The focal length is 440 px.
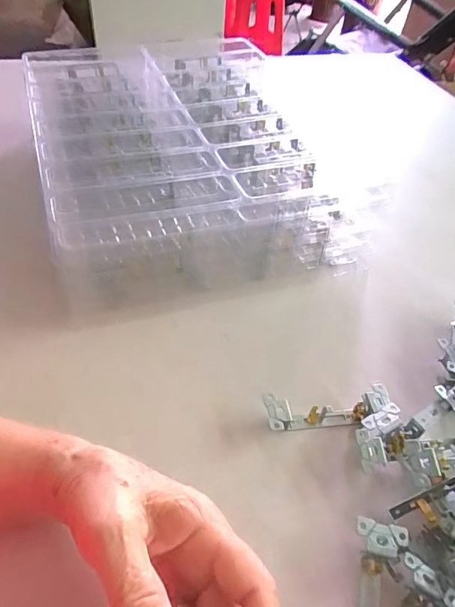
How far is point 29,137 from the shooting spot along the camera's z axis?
2.216 feet

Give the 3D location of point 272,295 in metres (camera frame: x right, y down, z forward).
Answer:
(0.049, -0.009, 0.476)

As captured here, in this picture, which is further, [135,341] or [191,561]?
[135,341]

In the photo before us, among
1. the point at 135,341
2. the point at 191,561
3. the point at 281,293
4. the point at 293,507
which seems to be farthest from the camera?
the point at 281,293

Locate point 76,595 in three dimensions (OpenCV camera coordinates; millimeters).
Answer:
(-91, 177, 265)

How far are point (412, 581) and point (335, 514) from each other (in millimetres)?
61

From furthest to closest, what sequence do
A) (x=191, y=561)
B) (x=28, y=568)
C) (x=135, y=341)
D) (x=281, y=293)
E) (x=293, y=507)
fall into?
(x=281, y=293), (x=135, y=341), (x=293, y=507), (x=28, y=568), (x=191, y=561)

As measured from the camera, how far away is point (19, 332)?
0.413 meters

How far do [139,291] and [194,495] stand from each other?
241 millimetres

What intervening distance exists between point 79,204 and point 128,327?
12.9 centimetres

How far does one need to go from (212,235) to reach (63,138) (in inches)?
8.84

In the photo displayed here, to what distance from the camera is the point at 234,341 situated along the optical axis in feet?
1.431

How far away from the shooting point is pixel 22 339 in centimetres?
40.7

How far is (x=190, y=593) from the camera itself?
23.1 cm

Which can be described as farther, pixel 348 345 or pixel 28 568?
pixel 348 345

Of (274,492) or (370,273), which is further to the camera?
(370,273)

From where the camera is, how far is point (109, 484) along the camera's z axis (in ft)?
0.763

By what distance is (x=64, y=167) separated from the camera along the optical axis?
47.0 cm

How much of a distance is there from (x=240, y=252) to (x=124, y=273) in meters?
0.116

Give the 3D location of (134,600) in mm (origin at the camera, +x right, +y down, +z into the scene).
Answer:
(-42, 133, 196)

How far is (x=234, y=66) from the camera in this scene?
2.209ft

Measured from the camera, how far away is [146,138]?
495 millimetres

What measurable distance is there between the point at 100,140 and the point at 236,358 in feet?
0.959
